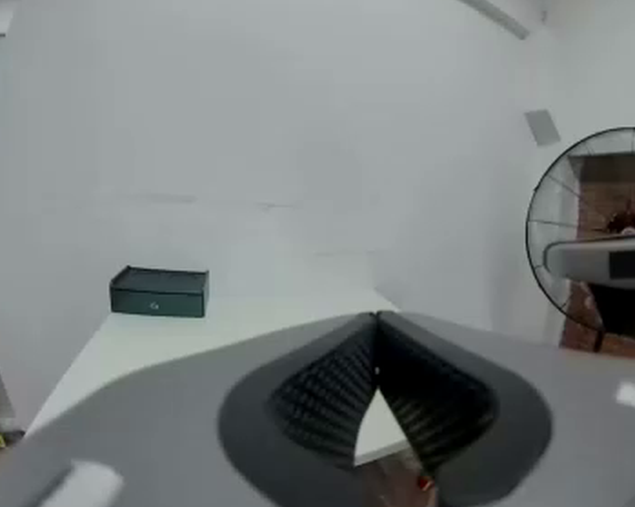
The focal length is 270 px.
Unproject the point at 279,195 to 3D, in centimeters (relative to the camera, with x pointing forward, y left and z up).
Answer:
(81.3, 11.7, 17.1)

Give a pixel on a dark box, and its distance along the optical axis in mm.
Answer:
[159,293], 647 mm

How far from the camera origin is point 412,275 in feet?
3.361

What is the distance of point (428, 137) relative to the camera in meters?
0.921

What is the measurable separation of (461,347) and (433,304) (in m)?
1.115

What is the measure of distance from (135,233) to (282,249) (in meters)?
0.423

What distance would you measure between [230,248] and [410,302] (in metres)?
0.686

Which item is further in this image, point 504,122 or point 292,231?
point 504,122

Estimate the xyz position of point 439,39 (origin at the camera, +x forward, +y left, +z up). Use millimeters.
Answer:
(833, -491, 880)

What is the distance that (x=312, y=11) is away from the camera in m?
0.679

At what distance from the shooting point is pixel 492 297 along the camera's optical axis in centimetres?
121.2

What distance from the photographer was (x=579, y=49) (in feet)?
2.549

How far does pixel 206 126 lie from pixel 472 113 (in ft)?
3.467

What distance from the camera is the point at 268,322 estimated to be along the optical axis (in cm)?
74.6

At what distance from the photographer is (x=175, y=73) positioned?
635mm

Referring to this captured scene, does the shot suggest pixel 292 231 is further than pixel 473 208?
No

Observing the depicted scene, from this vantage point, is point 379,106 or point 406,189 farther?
point 406,189

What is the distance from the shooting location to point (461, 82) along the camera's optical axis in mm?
911
